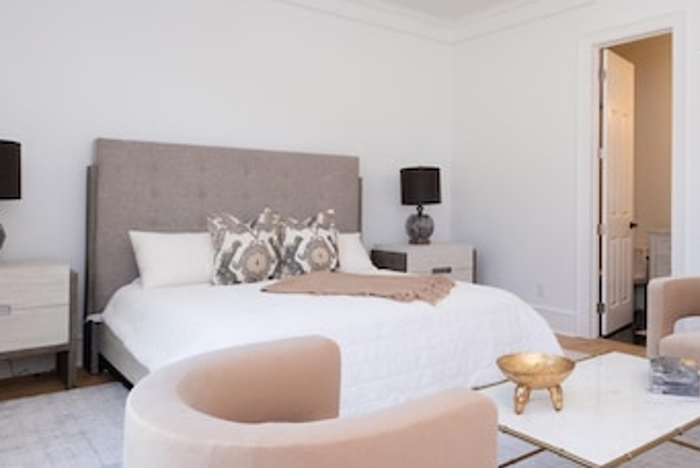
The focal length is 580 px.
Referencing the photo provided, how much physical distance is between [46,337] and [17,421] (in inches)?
18.9

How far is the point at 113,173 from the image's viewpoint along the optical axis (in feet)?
12.7

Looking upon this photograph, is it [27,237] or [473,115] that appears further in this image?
[473,115]

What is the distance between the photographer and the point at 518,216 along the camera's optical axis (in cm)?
484

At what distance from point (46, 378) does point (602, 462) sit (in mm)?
3399

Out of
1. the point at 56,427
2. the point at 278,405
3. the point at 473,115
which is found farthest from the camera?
the point at 473,115

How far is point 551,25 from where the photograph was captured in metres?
4.47

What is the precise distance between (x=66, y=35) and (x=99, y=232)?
1226 millimetres

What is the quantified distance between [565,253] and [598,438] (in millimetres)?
3135

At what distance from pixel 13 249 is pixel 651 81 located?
19.0ft

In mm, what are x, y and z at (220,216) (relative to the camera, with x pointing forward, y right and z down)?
(4092, -823, -125)

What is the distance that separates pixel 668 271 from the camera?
4806 mm

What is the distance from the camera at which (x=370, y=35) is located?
16.5 ft

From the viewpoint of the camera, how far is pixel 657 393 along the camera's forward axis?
1805 millimetres

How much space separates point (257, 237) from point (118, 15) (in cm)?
171

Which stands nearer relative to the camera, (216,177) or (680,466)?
(680,466)

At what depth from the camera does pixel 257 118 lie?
453 cm

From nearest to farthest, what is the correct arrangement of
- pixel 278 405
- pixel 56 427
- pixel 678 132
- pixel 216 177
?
pixel 278 405 → pixel 56 427 → pixel 678 132 → pixel 216 177

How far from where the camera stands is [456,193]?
549 cm

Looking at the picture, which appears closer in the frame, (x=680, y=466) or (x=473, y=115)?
(x=680, y=466)

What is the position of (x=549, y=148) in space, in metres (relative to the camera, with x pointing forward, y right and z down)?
(4.54, 1.66, -0.71)

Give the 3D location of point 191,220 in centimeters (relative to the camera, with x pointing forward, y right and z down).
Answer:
(413, -101, -10)

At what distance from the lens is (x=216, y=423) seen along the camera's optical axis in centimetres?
100
